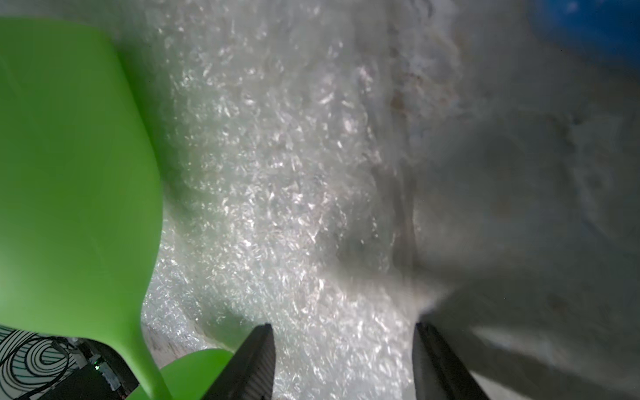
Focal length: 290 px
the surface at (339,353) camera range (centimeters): 12.7
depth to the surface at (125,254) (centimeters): 11.9
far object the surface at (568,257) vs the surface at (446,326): surface at (446,326)
